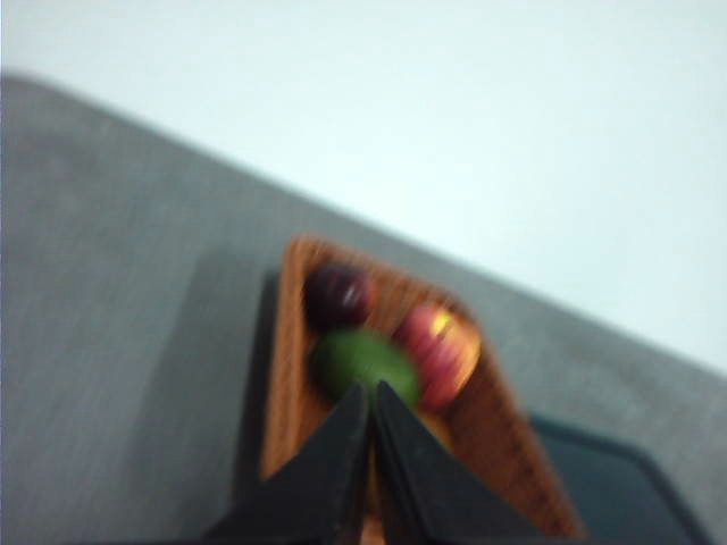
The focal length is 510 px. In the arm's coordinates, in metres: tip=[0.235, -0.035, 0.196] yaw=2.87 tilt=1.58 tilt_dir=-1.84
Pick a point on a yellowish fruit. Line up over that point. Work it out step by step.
Yellowish fruit: at (364, 363)
Where the gripper would land: below the image
Offset right in the image ≈ 0.039 m
Offset up in the image ≈ 0.205 m
Image right, in the arm's axes = (cos(yaw), sin(yaw)) = (cos(2.87), sin(2.87)) = (-0.963, 0.268)
Image up, in the arm's axes = (-sin(yaw), cos(yaw)) = (-0.268, -0.963)
Move = offset right · image right + offset up · image up = 0.039 · (-0.963, 0.268) + 0.205 · (-0.268, -0.963) = (-0.092, -0.187) m
Target = tip + move = (0.235, -0.035) + (-0.092, -0.187) = (0.143, -0.222) m
Distance to move = √((-0.092)² + (-0.187)²) = 0.208 m
Lined up already (within 0.02 m)? 0.208 ≥ 0.02, so no
